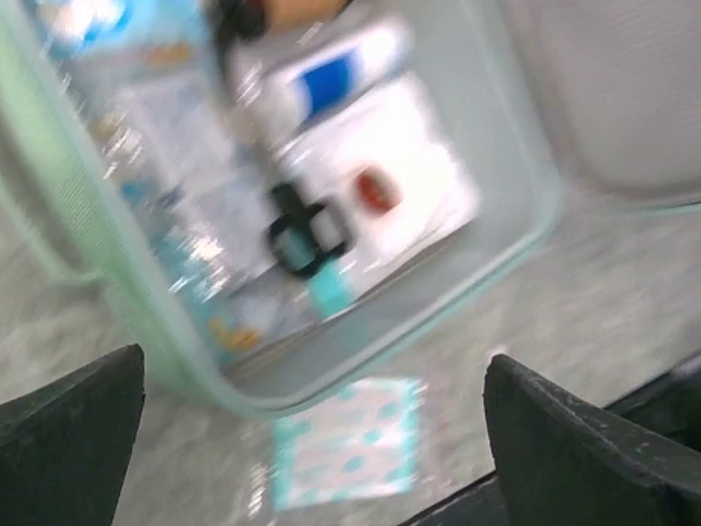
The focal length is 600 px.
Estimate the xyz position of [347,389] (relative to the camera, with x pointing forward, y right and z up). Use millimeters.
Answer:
(334, -2, -72)

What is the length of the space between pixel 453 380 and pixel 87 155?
26.0cm

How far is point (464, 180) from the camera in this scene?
0.377m

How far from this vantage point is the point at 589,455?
8.8cm

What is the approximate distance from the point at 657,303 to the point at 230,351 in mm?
385

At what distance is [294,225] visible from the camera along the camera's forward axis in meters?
0.300

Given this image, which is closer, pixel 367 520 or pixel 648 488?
pixel 648 488

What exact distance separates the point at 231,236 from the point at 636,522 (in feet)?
0.779

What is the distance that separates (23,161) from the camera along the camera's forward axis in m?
0.263

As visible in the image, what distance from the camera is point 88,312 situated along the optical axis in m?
0.270

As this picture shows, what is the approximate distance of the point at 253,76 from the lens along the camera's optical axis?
32.0 centimetres

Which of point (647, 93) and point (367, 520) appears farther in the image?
point (367, 520)

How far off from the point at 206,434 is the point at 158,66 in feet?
0.585

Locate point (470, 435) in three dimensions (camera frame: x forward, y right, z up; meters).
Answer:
(0.379, 0.077, -0.111)

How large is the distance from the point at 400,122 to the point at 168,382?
0.201 m

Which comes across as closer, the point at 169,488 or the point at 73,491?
the point at 73,491

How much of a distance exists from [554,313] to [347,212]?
0.195 metres

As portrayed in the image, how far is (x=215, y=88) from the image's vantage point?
0.301 metres

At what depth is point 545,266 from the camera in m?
0.433

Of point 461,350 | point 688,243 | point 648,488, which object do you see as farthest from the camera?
point 688,243

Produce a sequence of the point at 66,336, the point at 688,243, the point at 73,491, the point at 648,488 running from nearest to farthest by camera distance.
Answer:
the point at 648,488 < the point at 73,491 < the point at 66,336 < the point at 688,243

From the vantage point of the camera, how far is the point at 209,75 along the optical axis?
0.985 feet

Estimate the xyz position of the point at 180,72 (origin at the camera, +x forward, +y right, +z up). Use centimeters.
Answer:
(28.7, -8.1, 9.1)
